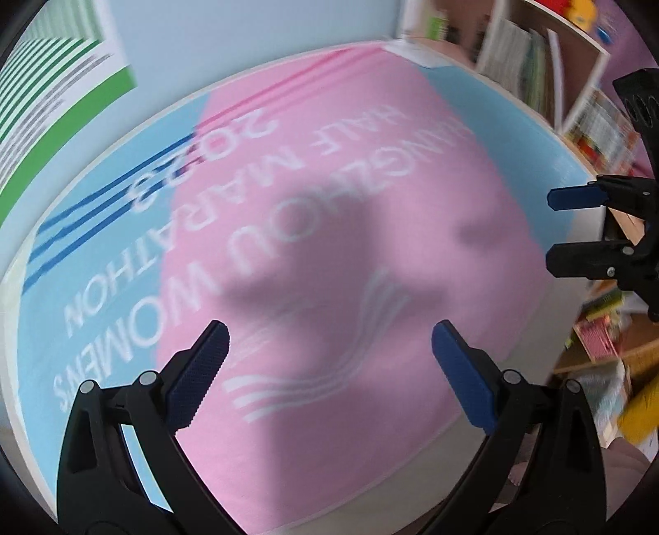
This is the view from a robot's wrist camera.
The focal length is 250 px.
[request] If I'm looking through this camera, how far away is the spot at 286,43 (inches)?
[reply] around 15.6 in
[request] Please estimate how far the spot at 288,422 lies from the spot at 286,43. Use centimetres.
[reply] around 63.3 cm
